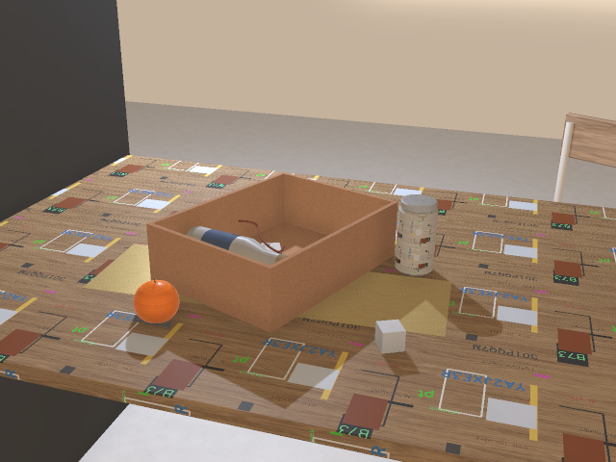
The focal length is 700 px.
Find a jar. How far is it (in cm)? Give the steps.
Pixel: (416, 235)
Opposite edges: (413, 276), (419, 194)
Span in the image = √((419 - 413)² + (276 - 194)²) = 82 px
Real span ≈ 16.0 cm
Depth = focal length · real span / span in the image = 700 · 16.0 / 82 = 136.6 cm
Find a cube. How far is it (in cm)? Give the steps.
Pixel: (390, 336)
Opposite edges: (390, 320), (390, 352)
Span in the image = 352 - 320 = 32 px
Real span ≈ 5.2 cm
Depth = focal length · real span / span in the image = 700 · 5.2 / 32 = 113.8 cm
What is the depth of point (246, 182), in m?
1.896
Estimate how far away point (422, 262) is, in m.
1.368
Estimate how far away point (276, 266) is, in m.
1.146
